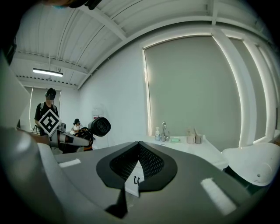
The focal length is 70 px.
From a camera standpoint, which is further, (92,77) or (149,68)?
(92,77)

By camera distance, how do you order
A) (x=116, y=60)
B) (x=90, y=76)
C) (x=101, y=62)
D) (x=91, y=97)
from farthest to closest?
(x=90, y=76)
(x=91, y=97)
(x=101, y=62)
(x=116, y=60)

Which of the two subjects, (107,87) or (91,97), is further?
(91,97)

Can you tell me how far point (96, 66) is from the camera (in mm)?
1626

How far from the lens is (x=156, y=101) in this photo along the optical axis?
984 mm

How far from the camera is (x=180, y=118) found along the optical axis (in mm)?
814

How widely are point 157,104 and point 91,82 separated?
250.9 cm

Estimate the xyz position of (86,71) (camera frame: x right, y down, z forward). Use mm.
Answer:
(-1932, -1386, 1792)

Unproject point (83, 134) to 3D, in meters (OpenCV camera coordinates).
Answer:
(-0.216, 0.090, 0.198)

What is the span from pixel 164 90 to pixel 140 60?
69.0 cm

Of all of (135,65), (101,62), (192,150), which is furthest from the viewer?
(101,62)

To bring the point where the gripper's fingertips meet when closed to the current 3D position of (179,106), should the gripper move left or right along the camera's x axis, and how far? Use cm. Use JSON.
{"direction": "right", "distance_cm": 53.3}

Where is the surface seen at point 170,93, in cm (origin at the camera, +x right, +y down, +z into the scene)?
(43.4, -24.4, 88.4)

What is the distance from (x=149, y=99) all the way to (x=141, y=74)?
16.72 inches

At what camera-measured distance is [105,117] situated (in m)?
1.370

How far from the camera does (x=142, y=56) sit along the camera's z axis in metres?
1.035

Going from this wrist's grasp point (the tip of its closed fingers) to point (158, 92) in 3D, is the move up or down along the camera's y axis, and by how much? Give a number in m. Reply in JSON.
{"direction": "up", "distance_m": 0.335}

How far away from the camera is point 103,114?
1361 millimetres

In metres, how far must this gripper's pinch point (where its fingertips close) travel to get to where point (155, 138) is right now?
0.730

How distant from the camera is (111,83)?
1333 millimetres

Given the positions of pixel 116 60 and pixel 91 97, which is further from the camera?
pixel 91 97

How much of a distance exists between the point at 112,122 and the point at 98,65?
5.935 ft

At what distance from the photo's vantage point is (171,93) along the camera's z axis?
88.0cm

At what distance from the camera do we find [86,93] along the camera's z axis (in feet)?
7.038

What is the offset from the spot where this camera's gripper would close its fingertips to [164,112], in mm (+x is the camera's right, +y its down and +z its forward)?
(356, -21, 816)

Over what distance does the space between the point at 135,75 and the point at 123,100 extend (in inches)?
18.75

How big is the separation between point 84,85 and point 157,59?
324.3 centimetres
